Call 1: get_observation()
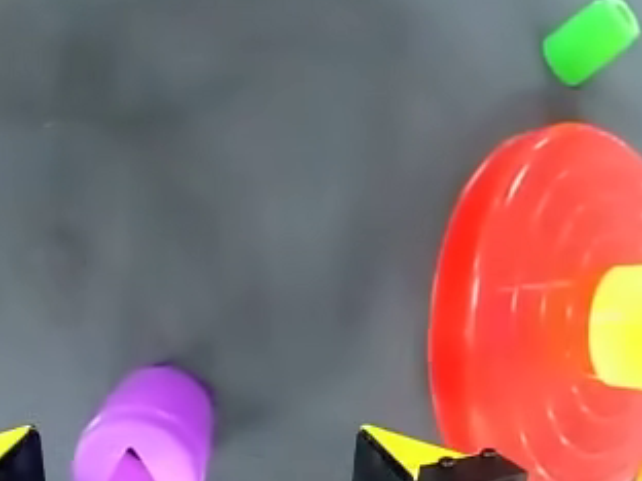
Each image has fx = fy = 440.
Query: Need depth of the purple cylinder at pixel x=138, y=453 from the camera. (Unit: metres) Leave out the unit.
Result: 0.075
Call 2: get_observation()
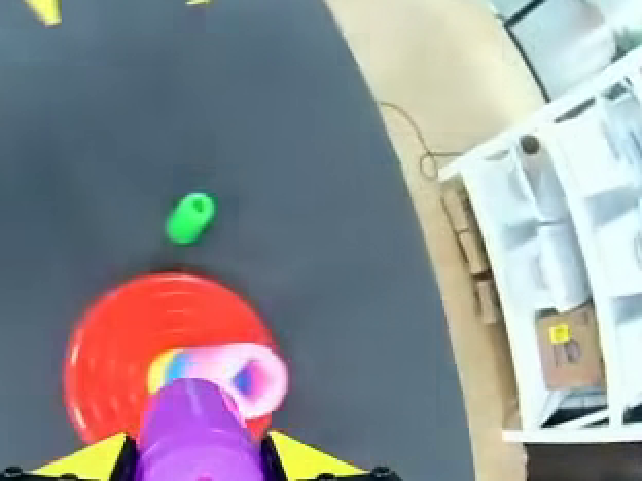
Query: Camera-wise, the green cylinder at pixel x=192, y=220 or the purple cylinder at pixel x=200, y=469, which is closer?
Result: purple cylinder
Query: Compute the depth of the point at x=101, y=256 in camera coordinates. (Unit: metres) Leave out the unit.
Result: 0.319
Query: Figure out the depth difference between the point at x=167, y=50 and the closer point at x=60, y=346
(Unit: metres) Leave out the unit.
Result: 0.133
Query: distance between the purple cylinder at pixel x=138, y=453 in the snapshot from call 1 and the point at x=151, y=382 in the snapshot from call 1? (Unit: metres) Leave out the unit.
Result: 0.036
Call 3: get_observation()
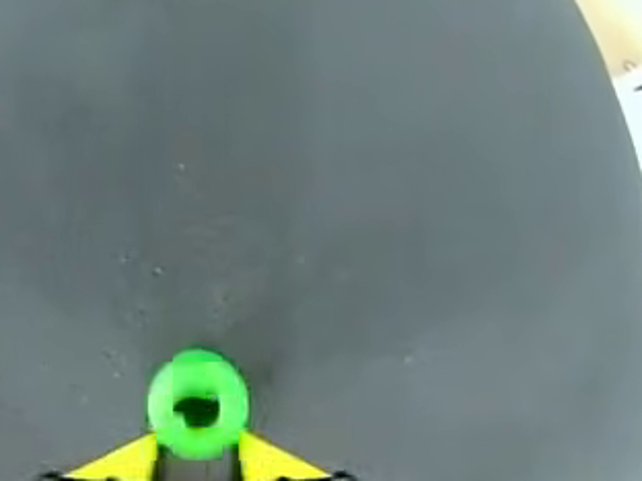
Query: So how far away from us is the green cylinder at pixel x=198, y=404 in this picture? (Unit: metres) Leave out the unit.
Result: 0.100
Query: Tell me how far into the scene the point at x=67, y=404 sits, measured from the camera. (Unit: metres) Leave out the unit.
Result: 0.120
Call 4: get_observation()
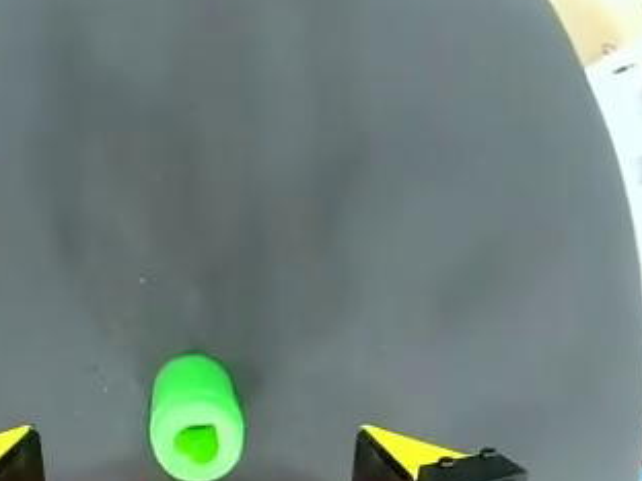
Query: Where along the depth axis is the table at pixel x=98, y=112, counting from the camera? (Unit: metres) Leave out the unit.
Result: 0.141
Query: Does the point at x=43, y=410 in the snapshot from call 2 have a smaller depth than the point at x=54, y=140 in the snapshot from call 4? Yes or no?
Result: no
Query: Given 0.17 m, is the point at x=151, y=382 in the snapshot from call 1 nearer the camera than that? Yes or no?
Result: yes
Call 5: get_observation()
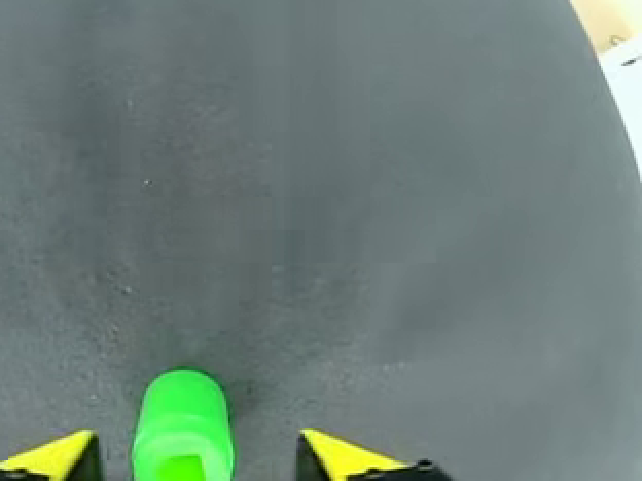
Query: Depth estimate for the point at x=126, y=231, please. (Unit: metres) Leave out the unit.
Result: 0.130
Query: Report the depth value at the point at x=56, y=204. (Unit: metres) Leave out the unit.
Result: 0.124
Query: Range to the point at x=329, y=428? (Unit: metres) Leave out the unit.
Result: 0.142
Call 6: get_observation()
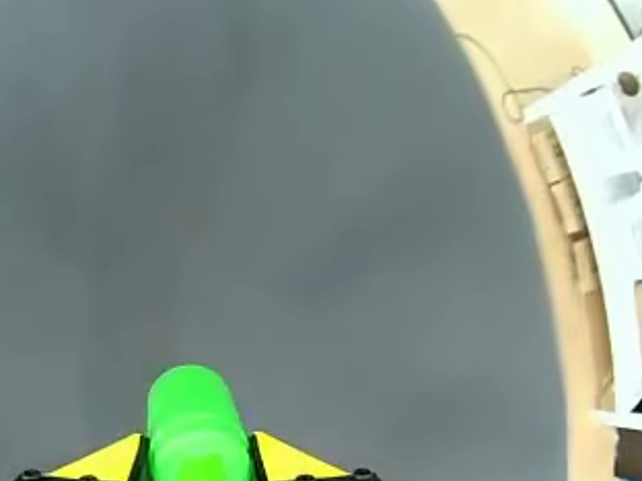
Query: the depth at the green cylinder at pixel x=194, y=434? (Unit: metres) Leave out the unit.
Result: 0.090
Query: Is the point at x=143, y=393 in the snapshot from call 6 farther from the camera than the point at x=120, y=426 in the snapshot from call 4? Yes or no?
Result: yes
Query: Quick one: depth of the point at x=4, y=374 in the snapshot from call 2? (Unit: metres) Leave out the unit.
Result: 0.249
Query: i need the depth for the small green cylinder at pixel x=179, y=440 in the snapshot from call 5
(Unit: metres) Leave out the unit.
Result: 0.084
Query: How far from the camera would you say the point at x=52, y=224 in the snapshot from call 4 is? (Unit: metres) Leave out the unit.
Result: 0.132
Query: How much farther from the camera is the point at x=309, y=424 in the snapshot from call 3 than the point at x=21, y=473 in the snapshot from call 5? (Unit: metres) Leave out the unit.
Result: 0.082
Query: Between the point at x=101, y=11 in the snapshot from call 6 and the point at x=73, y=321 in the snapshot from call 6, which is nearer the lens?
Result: point at x=73, y=321 in the snapshot from call 6
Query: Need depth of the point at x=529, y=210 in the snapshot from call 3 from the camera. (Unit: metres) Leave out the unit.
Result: 0.181
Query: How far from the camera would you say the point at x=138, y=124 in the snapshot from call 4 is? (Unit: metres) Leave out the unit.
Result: 0.145
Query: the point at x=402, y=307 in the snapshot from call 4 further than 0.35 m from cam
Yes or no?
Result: no
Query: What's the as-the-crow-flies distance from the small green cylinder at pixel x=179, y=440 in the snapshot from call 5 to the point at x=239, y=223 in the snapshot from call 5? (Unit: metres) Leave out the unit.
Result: 0.075
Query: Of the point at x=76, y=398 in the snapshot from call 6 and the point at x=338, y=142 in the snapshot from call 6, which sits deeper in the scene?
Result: point at x=338, y=142 in the snapshot from call 6
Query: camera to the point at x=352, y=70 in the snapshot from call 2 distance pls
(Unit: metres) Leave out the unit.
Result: 0.550
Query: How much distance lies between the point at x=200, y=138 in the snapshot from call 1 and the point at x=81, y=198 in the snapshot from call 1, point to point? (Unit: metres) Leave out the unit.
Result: 0.046
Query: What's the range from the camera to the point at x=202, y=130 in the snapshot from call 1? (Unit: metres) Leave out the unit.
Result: 0.142
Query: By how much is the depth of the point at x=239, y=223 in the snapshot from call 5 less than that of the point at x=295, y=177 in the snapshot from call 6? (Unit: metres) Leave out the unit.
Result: 0.087
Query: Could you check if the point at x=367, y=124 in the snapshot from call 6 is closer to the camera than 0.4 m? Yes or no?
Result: yes
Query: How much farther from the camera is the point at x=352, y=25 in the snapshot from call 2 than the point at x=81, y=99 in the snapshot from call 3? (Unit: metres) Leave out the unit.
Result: 1.653
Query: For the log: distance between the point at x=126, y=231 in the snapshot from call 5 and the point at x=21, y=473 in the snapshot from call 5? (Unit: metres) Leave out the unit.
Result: 0.085
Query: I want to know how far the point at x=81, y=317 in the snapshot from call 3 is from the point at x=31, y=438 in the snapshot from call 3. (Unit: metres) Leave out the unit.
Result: 0.050
